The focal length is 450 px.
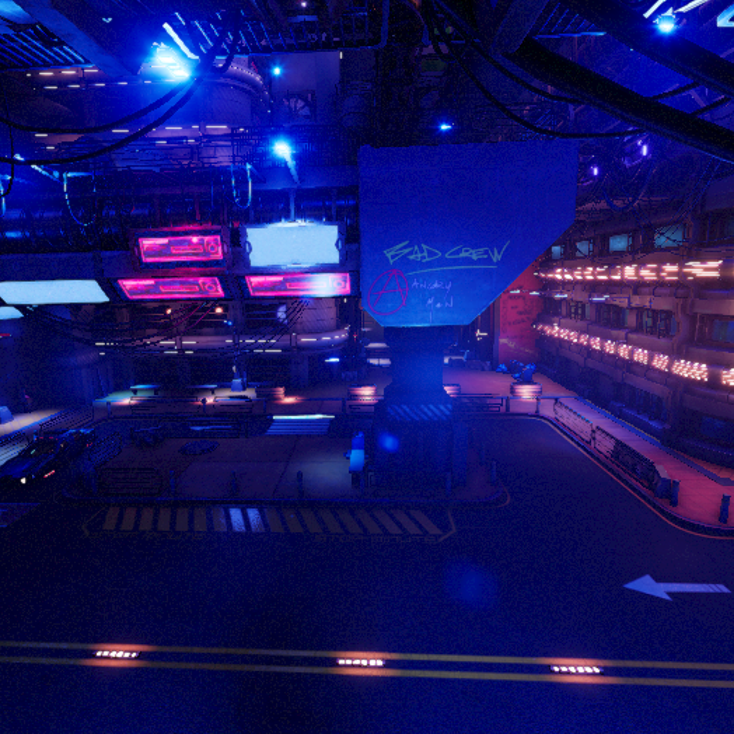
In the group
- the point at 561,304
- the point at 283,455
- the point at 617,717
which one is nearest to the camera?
the point at 617,717

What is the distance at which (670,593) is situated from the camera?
13.8m

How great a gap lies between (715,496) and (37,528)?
27.1 meters

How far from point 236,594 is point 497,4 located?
1494 cm

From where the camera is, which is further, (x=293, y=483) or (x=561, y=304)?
(x=561, y=304)

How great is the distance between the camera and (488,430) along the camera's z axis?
27.8 meters

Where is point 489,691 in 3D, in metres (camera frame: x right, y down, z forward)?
(2.74, 7.35, 10.47)

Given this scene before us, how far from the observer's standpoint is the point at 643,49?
280 cm

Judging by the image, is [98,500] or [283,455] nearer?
[98,500]

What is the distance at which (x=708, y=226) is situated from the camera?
856 inches

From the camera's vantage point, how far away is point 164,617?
12.5 m

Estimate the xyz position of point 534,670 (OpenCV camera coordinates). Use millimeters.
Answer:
(3941, 7215, 11053)

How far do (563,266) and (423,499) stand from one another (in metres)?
26.4

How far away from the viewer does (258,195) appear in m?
17.1

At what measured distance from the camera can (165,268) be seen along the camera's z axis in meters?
16.1

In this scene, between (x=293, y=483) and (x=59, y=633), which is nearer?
(x=59, y=633)

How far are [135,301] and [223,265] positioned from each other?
4.56m

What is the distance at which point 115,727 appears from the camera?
30.8 ft

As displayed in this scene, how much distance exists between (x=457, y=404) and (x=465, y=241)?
17.0 m

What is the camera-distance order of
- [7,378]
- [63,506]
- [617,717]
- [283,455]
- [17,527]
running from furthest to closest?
[7,378] → [283,455] → [63,506] → [17,527] → [617,717]

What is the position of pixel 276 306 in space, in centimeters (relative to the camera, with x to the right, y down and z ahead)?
(-775, -517, 3740)

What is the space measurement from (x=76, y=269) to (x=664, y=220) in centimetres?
2848

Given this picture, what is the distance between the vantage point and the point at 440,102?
85.7 feet
